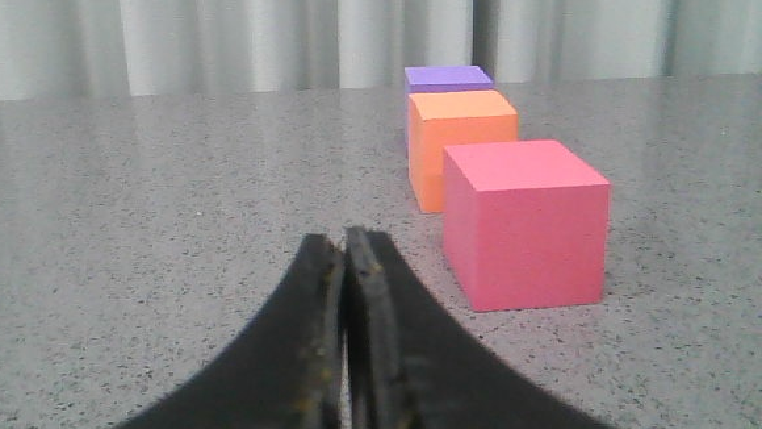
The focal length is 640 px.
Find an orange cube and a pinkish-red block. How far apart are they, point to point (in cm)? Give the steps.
Orange cube: pixel (444, 119), depth ≈ 38.2 cm
Pinkish-red block: pixel (527, 207), depth ≈ 28.2 cm
Gap across the image ≈ 4.5 cm
Depth gap = 38.2 - 28.2 = 10.0 cm
Total distance = √(gap across the image² + depth gap²) = √(4.5² + 10.0²) = 11.0 cm
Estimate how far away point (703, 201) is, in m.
0.403
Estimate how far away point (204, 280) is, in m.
0.331
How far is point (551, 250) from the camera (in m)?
0.290
